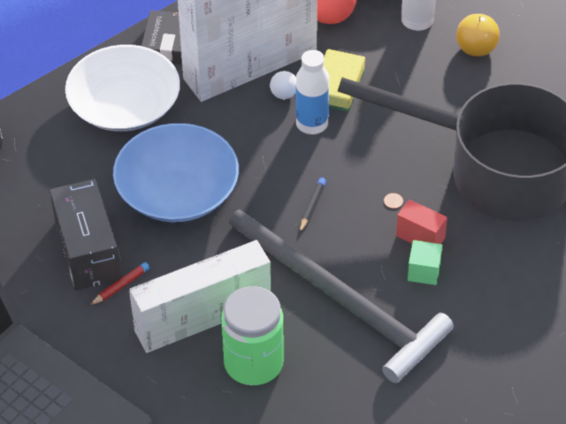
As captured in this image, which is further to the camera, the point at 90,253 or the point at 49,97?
the point at 49,97

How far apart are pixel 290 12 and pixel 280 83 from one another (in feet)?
0.330

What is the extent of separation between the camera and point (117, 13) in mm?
3748

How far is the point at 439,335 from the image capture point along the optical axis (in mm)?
2199

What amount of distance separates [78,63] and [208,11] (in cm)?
23.3

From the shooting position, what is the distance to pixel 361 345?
2.215 meters

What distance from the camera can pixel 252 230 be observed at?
7.558ft

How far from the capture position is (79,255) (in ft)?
7.278

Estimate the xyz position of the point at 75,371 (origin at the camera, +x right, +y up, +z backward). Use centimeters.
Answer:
(-26.1, -20.1, -217.8)

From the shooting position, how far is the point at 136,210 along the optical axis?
2356 mm

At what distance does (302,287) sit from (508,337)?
27.6 cm

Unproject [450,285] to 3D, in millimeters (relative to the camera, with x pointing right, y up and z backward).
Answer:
(220, -97, -2274)

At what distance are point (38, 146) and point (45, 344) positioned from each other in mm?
349

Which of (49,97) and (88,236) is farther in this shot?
(49,97)

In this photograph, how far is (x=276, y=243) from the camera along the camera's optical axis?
228.7cm

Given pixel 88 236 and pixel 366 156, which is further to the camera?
pixel 366 156

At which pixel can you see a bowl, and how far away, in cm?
(122, 87), 249.4 cm

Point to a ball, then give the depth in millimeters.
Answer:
(283,85), 2454 millimeters

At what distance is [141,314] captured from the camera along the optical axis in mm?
2148
